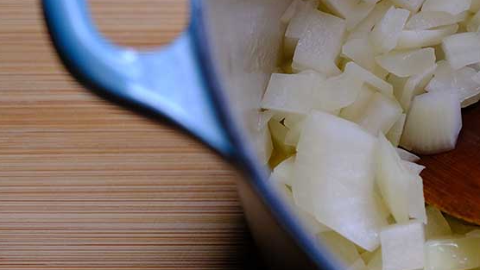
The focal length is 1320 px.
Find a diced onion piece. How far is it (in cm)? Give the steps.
Pixel: (333, 172)
Edge pixels: (316, 111), (363, 248)
Span in the image = √((363 - 316)² + (248 - 111)²) = 145 px
Actual span ≈ 4.3 cm
Distance = focal length × actual span / span in the image = 1320 × 4.3 / 145 = 39.1 cm
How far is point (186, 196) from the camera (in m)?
0.419
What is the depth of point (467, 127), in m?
0.426
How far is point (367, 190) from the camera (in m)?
0.397
